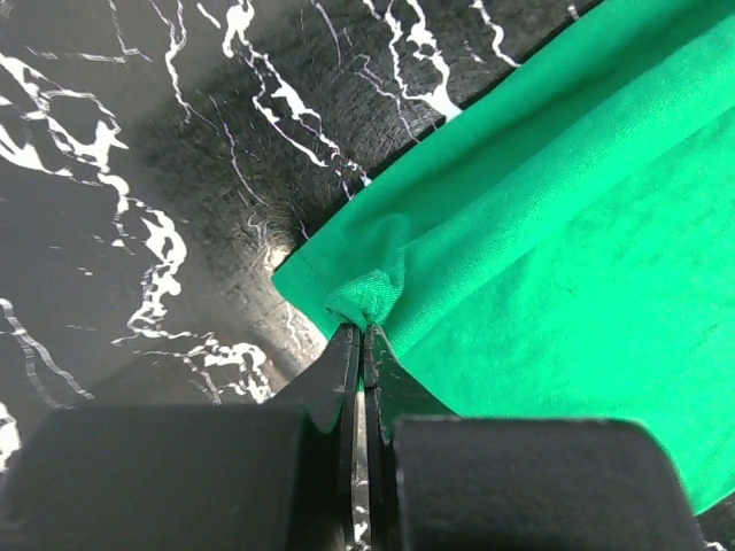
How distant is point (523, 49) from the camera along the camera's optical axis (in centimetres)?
20.8

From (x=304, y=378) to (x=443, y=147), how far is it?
0.508ft

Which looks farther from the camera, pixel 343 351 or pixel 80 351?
pixel 80 351

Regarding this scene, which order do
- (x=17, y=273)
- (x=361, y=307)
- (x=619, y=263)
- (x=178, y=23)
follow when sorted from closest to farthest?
1. (x=361, y=307)
2. (x=178, y=23)
3. (x=17, y=273)
4. (x=619, y=263)

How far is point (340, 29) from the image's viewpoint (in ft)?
0.652

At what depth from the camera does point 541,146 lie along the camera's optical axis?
0.213m

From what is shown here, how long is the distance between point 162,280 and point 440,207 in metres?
0.144

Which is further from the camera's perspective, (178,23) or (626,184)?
(626,184)

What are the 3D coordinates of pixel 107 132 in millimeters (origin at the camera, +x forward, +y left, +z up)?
(202, 119, 67)

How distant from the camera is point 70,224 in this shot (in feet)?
0.695

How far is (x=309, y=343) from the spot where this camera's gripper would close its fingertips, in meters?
0.099

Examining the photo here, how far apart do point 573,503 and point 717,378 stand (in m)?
0.318

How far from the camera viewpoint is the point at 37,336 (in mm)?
226

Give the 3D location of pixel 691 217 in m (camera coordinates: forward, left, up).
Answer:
(0.240, -0.175, 0.034)

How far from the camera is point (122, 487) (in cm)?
3.0

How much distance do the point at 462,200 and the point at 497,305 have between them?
0.063 metres

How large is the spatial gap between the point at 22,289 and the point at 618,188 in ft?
1.004

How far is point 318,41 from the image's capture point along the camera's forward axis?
0.200 metres

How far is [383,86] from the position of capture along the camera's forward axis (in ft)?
0.681

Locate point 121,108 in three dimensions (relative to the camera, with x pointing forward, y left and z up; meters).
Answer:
(0.200, 0.112, 0.077)

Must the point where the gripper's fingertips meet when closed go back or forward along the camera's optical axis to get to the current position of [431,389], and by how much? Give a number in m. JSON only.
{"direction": "back", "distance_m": 0.058}

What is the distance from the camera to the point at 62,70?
0.634 feet

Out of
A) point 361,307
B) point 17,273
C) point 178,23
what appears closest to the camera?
point 361,307

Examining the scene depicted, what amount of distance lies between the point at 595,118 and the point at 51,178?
253 millimetres

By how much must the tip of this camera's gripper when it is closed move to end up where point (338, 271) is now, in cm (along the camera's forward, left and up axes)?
(7.7, 1.4, 2.3)

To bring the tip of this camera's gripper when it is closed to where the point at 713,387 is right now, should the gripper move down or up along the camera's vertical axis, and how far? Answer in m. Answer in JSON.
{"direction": "down", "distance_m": 0.047}

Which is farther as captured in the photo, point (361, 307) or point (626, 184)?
point (626, 184)
